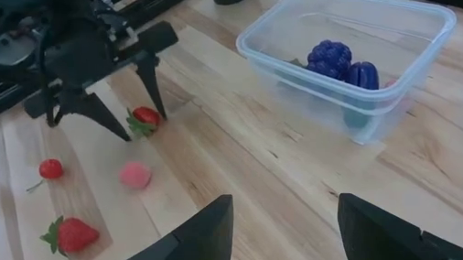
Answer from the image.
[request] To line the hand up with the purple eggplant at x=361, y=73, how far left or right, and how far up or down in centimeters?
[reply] right 9.1 and up 2.7
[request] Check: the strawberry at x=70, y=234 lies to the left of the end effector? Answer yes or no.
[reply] yes
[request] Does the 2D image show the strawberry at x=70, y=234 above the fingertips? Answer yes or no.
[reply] no
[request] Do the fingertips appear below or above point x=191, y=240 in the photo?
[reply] above
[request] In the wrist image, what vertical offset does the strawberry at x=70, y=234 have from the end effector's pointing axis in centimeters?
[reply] down 12.0
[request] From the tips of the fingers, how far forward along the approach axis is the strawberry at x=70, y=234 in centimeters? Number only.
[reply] 14.7
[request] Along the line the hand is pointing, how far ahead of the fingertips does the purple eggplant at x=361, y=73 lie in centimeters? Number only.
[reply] 20.7
